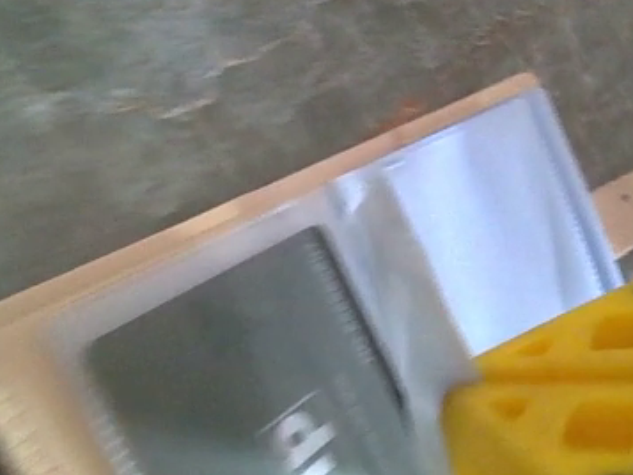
The camera is separated from the spot at (x=479, y=194) by 17.1 centimetres.
The distance between the camera and the spot at (x=506, y=353) comes out to 11.3 centimetres.
The actual distance between the spot at (x=296, y=431) and the spot at (x=479, y=194) is close to 7.6 centimetres.
When the spot at (x=516, y=394) and the spot at (x=296, y=431) are compared by camera distance, the farther is the spot at (x=296, y=431).
The spot at (x=82, y=112) sits 12.7 centimetres from the camera.
Seen from the camera, the spot at (x=601, y=465) lies at a depth of 8.3 centimetres.
The spot at (x=396, y=440) sits 14.1 centimetres from the camera.
From the spot at (x=396, y=440) to the spot at (x=516, y=394) it is 4.4 centimetres.
